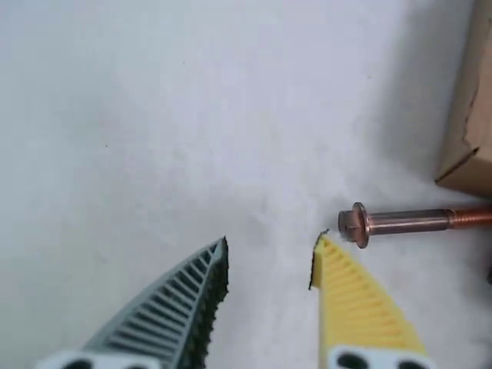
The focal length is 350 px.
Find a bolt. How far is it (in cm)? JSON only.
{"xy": [407, 223], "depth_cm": 16.9}
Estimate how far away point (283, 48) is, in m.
0.22
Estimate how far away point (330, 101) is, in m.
0.21
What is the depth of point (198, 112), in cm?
21.0
